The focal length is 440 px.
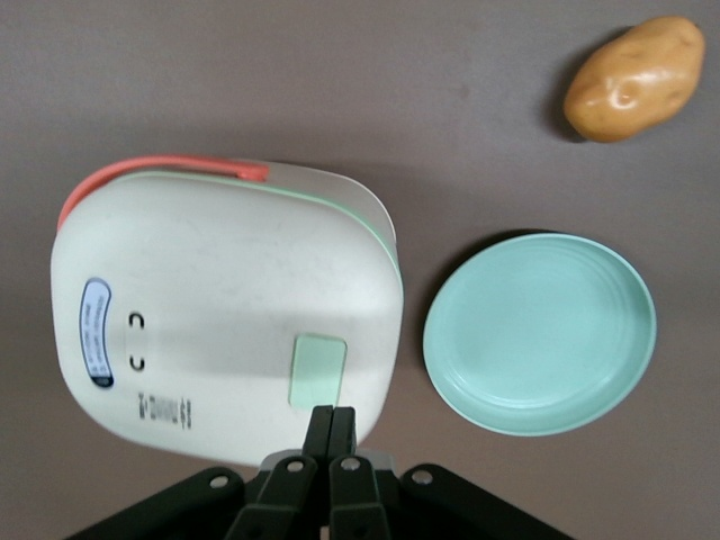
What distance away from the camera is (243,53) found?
0.345 m

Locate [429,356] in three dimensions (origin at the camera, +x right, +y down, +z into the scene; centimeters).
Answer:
(5.8, 7.7, 39.3)

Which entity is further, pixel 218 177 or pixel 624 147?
pixel 624 147

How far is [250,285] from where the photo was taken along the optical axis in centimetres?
20.5

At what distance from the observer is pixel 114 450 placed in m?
0.486

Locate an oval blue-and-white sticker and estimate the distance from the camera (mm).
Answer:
(97, 333), 219 mm

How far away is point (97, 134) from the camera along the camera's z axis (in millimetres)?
376

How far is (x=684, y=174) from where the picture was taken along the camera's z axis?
0.348m

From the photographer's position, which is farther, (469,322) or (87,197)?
(469,322)

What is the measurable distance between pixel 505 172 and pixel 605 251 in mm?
103

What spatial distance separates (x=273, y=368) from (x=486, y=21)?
0.294 m

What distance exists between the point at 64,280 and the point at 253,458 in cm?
13.6

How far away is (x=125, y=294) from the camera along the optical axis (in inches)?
8.29

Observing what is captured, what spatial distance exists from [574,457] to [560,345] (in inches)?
5.24

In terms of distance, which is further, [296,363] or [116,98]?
[116,98]

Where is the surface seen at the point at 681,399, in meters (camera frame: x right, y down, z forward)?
(0.302, 0.124, 0.410)

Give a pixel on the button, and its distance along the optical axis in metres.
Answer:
(316, 372), 0.218 metres

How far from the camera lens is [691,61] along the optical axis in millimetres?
279

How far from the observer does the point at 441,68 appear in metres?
0.337
